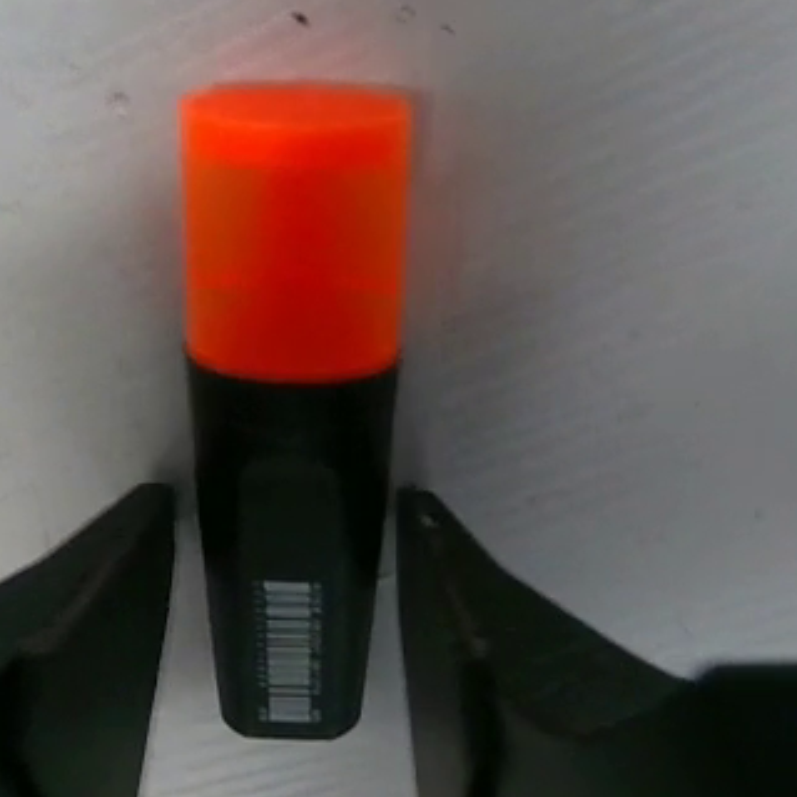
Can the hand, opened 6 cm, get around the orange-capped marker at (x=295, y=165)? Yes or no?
yes

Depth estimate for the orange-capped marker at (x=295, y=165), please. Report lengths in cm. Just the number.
10.8

